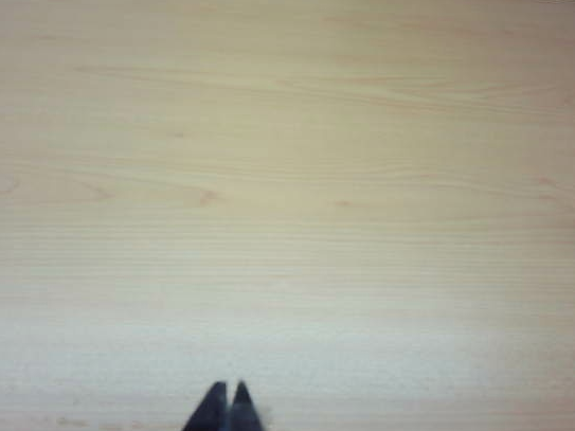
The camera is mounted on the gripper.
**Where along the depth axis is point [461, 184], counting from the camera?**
about 36.8 centimetres

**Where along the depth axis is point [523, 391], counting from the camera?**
about 23.6 centimetres

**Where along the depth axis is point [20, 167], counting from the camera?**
about 33.5 centimetres

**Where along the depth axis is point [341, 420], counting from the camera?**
about 21.5 centimetres

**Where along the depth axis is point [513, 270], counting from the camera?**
about 30.1 centimetres

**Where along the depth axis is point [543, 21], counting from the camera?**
about 71.0 centimetres

